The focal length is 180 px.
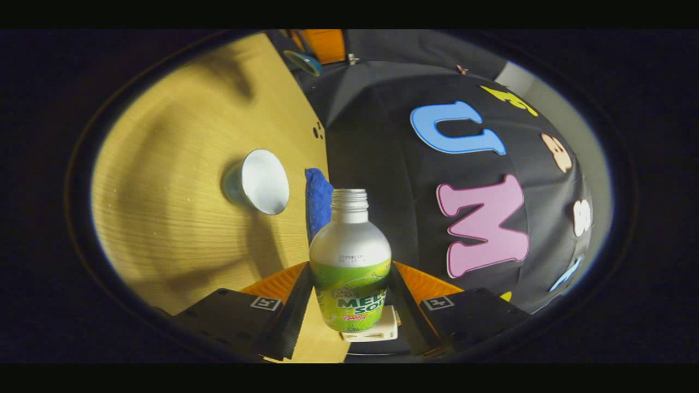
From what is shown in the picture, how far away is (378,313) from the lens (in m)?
0.129

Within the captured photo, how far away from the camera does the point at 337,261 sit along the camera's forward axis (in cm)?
11.0

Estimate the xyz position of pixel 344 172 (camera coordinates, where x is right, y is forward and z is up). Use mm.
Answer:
(-20, 560, 104)

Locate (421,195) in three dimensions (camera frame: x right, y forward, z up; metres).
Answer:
(0.219, 0.504, 0.018)

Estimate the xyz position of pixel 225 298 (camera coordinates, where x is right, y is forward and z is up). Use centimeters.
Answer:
(-6.8, 6.1, -6.0)

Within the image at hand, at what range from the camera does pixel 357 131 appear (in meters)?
0.543

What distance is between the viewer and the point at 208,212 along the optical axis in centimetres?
14.5

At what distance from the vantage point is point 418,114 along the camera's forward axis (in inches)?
17.68

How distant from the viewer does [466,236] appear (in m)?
0.430

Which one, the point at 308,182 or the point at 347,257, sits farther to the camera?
the point at 308,182

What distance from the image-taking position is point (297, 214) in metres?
0.347

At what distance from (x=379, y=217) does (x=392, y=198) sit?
0.080m

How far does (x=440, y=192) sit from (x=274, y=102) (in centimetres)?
52.6

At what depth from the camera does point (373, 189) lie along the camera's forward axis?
542mm

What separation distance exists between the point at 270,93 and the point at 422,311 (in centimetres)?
44.7

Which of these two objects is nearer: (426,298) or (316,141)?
(426,298)

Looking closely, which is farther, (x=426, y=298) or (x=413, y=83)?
(x=413, y=83)

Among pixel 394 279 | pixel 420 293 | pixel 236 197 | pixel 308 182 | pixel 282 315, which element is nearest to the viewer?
pixel 282 315

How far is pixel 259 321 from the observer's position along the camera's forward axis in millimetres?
51

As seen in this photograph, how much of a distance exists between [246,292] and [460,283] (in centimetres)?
56.1

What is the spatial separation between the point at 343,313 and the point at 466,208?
496mm

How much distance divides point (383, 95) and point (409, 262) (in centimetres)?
64.6

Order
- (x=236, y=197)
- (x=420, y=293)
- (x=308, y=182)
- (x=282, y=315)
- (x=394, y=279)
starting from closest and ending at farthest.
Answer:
(x=282, y=315) → (x=420, y=293) → (x=394, y=279) → (x=236, y=197) → (x=308, y=182)
